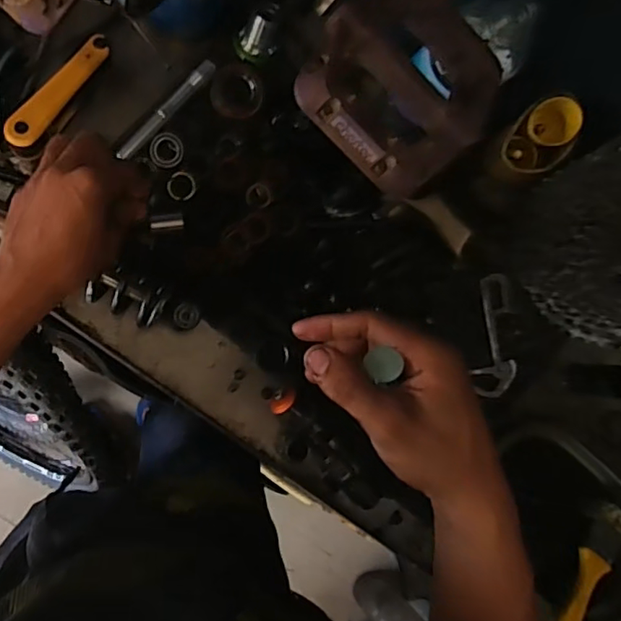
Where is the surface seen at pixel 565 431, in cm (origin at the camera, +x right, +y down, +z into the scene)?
(26.0, 12.9, 65.1)

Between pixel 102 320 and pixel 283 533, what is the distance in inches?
43.43

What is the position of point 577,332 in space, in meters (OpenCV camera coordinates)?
(0.267, 0.024, 0.643)

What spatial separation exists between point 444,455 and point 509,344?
1.064 ft

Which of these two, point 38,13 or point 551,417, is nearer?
point 38,13

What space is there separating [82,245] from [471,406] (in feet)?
0.888

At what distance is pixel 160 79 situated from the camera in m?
0.545

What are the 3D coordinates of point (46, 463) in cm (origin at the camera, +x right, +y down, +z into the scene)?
(-56.2, 32.4, 111.3)

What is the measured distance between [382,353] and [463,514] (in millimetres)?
102

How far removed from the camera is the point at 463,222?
22.52 inches

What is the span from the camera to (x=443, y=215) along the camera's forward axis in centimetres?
56.7

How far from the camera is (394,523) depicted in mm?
573

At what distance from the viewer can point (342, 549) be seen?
144.0cm

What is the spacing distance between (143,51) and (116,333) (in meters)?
0.278

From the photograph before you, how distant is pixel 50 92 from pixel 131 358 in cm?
24.8

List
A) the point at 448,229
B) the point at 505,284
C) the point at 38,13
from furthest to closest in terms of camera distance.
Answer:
the point at 505,284 → the point at 448,229 → the point at 38,13

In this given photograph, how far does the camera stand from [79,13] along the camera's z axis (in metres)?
0.523

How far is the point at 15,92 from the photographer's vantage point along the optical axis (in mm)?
492

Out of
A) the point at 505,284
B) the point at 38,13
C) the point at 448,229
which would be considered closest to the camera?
the point at 38,13

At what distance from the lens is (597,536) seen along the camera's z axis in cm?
62.9

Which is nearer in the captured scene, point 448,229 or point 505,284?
point 448,229

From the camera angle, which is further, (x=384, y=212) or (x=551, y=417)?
(x=551, y=417)

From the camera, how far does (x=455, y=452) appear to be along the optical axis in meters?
0.334
